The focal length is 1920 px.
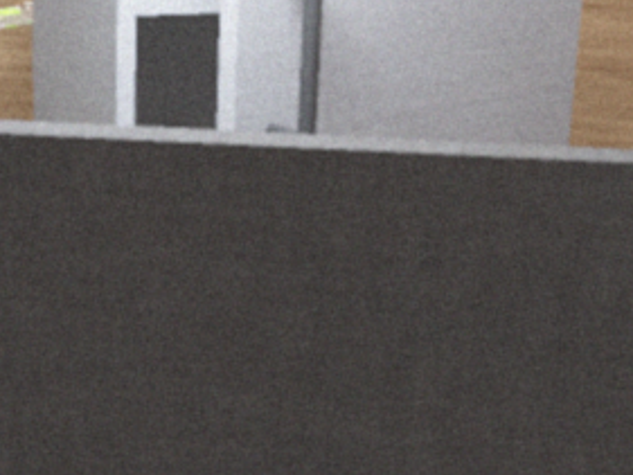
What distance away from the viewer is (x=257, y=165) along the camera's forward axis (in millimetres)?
755

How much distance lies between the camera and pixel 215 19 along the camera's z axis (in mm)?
1413

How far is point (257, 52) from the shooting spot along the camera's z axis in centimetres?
110.2

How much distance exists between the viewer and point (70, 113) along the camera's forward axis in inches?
50.91

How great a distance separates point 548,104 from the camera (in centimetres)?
129.9

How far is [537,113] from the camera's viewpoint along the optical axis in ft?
4.242

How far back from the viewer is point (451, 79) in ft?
4.014

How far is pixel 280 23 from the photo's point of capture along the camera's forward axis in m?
1.108

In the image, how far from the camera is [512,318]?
30.55 inches
